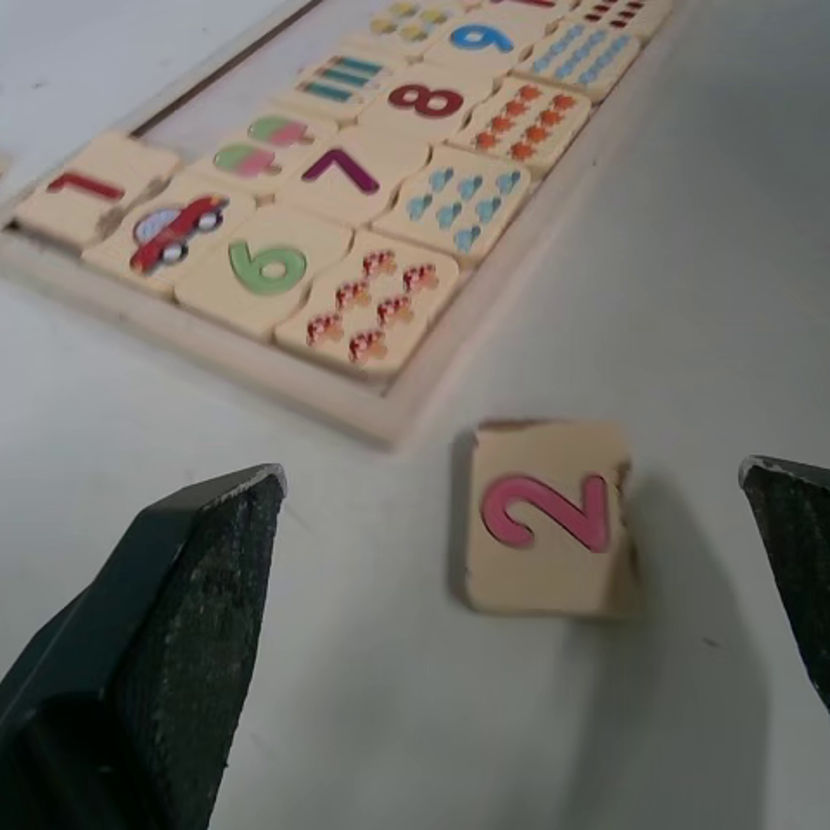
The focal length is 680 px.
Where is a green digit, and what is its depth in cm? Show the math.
Location: (249, 268)
Opposite edges: (229, 264), (303, 276)
Size in pixels = √((303 − 229)² + (276 − 264)²) = 75 px
Physical size ≈ 1.7 cm
Depth = focal length × physical size / size in pixels = 680 × 1.7 / 75 = 15.4 cm
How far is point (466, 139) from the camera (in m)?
0.178
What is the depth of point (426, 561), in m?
0.115
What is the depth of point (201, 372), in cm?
13.9
